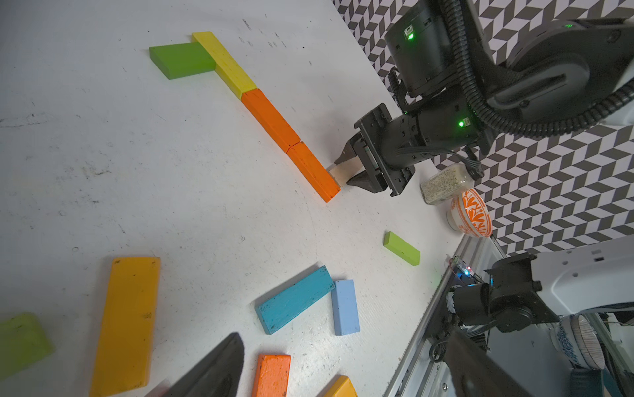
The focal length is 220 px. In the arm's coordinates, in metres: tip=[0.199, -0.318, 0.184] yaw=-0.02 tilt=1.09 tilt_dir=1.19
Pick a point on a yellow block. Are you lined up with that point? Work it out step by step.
Yellow block: pixel (124, 349)
Where the gripper would land if lowered vertically: (241, 340)
Offset right in the image: about -0.085 m
Offset up in the image: about -0.006 m
Image right, in the arm's axes = (cos(yaw), sin(yaw)) = (cos(-0.02), sin(-0.02)) = (1.000, -0.020)
Image up, in the arm's axes = (-sin(yaw), cos(yaw)) = (0.020, 1.000)
Move = offset right * image right + offset up * image up = -0.085 * (1.000, -0.020) + (-0.006) * (0.020, 1.000) = (-0.085, -0.004) m
Target = tip + move = (0.199, -0.318) + (-0.085, -0.004) = (0.114, -0.322) m
Length of the move = sqrt((-0.085)^2 + (-0.004)^2) = 0.085 m
Lined up (within 0.02 m)? 0.085 >= 0.02, so no
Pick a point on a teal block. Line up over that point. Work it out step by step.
Teal block: pixel (282, 308)
Where the gripper would land if lowered vertically: (241, 340)
Offset right in the image: about 0.034 m
Offset up in the image: about 0.028 m
Image right, in the arm's axes = (cos(yaw), sin(yaw)) = (cos(-0.02), sin(-0.02)) = (1.000, -0.020)
Image up, in the arm's axes = (-sin(yaw), cos(yaw)) = (0.020, 1.000)
Move = offset right * image right + offset up * image up = 0.034 * (1.000, -0.020) + 0.028 * (0.020, 1.000) = (0.035, 0.027) m
Target = tip + move = (0.199, -0.318) + (0.035, 0.027) = (0.234, -0.291) m
Length of the move = sqrt(0.035^2 + 0.027^2) = 0.044 m
Lined up before moving (within 0.02 m)? 0.044 >= 0.02, so no
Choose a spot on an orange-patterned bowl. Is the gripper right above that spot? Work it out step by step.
Orange-patterned bowl: pixel (467, 215)
Where the gripper would land if lowered vertically: (241, 340)
Offset right in the image: about 0.386 m
Offset up in the image: about 0.207 m
Image right, in the arm's axes = (cos(yaw), sin(yaw)) = (cos(-0.02), sin(-0.02)) = (1.000, -0.020)
Image up, in the arm's axes = (-sin(yaw), cos(yaw)) = (0.020, 1.000)
Move = offset right * image right + offset up * image up = 0.386 * (1.000, -0.020) + 0.207 * (0.020, 1.000) = (0.390, 0.199) m
Target = tip + move = (0.199, -0.318) + (0.390, 0.199) = (0.589, -0.119) m
Length of the move = sqrt(0.390^2 + 0.199^2) = 0.438 m
Lined up (within 0.02 m)? 0.438 >= 0.02, so no
